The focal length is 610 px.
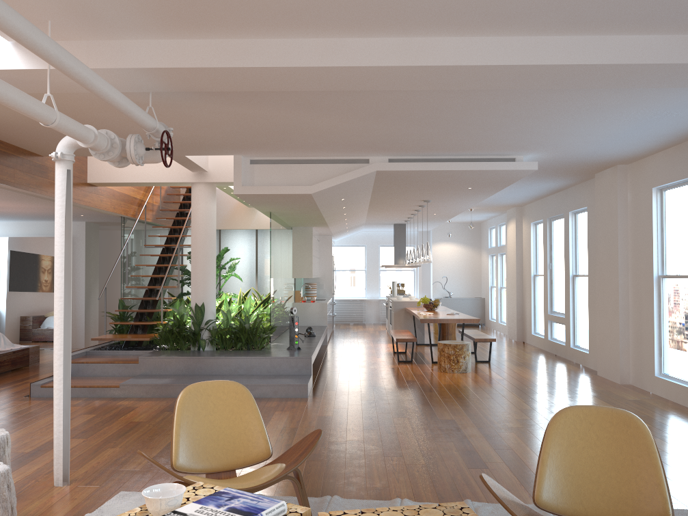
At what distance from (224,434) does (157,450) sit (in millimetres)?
1564

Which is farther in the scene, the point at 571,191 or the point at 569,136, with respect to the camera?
the point at 571,191

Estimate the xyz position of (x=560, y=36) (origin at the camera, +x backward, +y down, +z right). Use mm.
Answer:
(-3664, -1336, 1307)

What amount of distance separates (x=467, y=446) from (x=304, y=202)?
12.8 feet

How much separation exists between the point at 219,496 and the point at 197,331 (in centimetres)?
582

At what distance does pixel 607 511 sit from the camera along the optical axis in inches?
103

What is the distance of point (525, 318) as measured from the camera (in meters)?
12.0

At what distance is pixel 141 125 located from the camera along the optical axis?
409 cm

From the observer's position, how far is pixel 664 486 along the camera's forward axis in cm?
255

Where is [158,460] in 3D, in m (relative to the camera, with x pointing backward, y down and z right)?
(-4.43, 1.49, -1.36)

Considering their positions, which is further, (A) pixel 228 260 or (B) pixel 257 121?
(A) pixel 228 260

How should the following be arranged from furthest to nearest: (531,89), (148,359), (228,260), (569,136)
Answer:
(228,260) → (148,359) → (569,136) → (531,89)

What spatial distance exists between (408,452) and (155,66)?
325 cm

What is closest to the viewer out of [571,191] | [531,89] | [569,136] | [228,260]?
[531,89]

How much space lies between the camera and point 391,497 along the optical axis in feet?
12.1

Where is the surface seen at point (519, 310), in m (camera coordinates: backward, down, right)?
(-12.19, 1.06, 3.53)

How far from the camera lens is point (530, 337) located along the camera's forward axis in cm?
1166

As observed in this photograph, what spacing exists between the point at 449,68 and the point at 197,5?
153cm

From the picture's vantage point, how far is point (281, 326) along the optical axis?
9923mm

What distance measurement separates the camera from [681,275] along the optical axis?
6498mm

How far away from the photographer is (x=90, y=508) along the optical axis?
11.6ft

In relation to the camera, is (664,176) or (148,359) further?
(148,359)

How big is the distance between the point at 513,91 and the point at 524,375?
4.74 m
